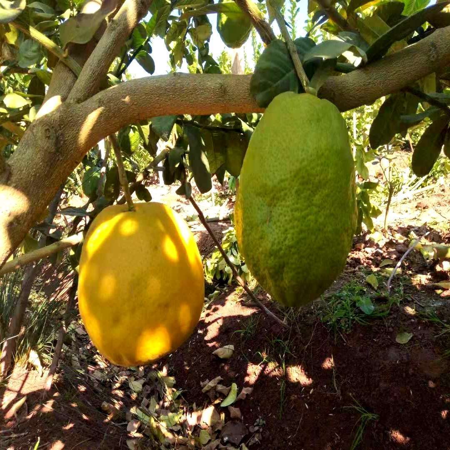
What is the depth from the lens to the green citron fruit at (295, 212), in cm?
54.4
